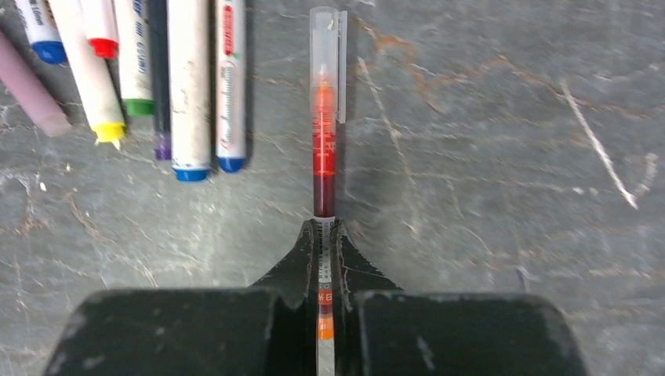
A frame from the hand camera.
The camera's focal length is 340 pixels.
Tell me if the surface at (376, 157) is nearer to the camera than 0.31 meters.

Yes

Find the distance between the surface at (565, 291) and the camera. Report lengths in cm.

16.3 centimeters

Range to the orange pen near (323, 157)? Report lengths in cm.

14.0 centimeters

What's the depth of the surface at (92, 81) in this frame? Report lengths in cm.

14.1 centimeters

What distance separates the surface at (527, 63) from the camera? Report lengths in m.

0.146 meters

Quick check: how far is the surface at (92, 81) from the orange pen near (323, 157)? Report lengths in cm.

10.2 centimeters

